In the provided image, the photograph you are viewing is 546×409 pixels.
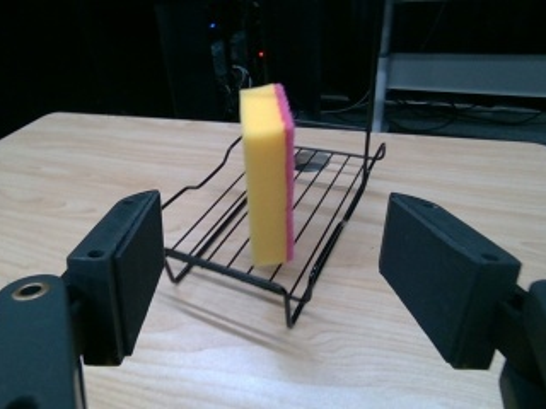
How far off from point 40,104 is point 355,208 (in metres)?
1.194

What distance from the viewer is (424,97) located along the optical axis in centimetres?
183.8

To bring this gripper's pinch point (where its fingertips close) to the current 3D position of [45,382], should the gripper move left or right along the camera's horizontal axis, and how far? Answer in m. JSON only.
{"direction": "left", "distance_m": 0.028}

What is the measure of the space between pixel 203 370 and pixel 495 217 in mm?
278

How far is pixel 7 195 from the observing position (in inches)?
18.10

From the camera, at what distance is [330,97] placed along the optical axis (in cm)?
191.7

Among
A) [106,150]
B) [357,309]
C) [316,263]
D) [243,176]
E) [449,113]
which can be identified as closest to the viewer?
[357,309]

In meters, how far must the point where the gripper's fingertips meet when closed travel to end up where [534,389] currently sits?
0.069

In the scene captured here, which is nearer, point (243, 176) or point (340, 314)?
point (340, 314)

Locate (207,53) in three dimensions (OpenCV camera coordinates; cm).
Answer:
(-26.5, -60.6, 146.8)

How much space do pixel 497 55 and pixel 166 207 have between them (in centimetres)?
144.3

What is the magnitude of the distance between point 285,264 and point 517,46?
1486 millimetres

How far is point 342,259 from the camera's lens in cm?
31.7

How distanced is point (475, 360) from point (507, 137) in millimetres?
1817

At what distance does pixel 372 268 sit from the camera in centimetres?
30.6

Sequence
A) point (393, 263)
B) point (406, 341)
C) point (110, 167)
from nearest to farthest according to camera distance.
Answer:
point (393, 263), point (406, 341), point (110, 167)

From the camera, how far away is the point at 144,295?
81 mm

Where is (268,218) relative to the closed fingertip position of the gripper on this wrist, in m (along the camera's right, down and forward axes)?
(-0.002, 0.003, 0.131)

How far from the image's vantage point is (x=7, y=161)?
539 mm

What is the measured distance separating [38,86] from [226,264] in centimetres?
116.7

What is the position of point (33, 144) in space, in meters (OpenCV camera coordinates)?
(-0.396, -0.100, 0.578)

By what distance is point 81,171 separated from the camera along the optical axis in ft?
1.601

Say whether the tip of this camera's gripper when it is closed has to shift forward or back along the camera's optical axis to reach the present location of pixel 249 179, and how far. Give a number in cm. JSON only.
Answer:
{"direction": "forward", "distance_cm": 11.3}

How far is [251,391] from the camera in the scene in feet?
0.767

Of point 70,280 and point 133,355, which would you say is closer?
point 70,280

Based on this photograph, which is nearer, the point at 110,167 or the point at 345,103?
the point at 110,167

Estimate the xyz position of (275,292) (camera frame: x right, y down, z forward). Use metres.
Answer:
(0.001, 0.058, 0.244)
